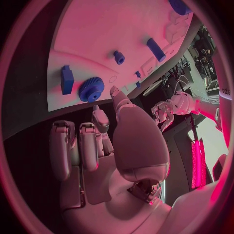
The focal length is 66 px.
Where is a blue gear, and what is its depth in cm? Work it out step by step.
Pixel: (91, 88)
Edge pixels: (81, 100), (101, 79)
Size in the image = √((101 - 81)² + (100 - 79)²) = 29 px
Actual size ≈ 5.6 cm
Depth = focal length × actual size / size in the image = 66 × 5.6 / 29 = 12.7 cm
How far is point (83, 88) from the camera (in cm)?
11.2
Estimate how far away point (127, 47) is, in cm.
8.8
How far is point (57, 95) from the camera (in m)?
0.09
